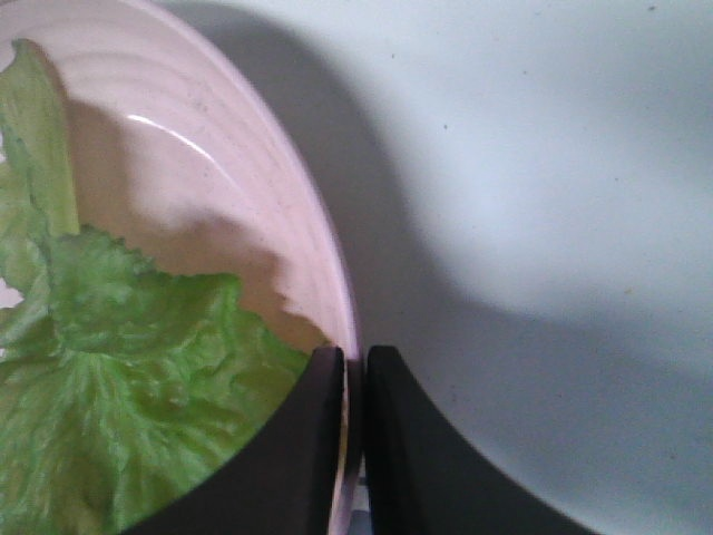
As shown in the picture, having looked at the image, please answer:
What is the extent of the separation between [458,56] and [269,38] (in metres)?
0.06

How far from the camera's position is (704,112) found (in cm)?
13.4

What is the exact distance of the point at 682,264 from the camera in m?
0.14

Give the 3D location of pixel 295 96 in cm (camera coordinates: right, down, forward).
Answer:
(-1.8, -4.7, 16.8)

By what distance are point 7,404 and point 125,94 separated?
0.10 m

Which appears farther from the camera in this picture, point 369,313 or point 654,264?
point 369,313

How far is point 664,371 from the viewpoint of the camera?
0.14 meters

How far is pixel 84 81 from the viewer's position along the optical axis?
0.566 ft

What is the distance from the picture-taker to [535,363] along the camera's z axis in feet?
0.49

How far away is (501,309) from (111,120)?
5.20 inches

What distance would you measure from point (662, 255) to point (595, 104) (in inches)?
1.64

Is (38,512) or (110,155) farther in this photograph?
(110,155)

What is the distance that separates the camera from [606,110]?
0.14 meters

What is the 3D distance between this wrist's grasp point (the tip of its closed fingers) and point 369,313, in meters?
0.04

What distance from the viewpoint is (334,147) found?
0.17m

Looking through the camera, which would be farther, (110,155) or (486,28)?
(110,155)

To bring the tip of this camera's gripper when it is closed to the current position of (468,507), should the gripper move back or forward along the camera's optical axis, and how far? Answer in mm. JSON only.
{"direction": "back", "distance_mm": 57}

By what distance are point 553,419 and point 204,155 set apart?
123 millimetres

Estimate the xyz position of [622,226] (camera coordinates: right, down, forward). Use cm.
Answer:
(6.7, -0.6, 14.1)

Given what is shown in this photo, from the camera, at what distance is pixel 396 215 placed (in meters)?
0.16

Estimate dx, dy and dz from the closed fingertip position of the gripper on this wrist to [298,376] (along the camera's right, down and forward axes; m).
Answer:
(-0.015, 0.002, 0.021)

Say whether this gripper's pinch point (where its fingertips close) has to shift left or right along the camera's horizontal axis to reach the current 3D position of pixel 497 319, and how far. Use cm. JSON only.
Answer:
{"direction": "right", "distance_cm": 3.9}

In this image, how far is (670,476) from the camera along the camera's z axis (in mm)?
139

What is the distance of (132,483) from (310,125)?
0.364ft

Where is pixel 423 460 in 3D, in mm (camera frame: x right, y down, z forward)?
(9, 29, 75)
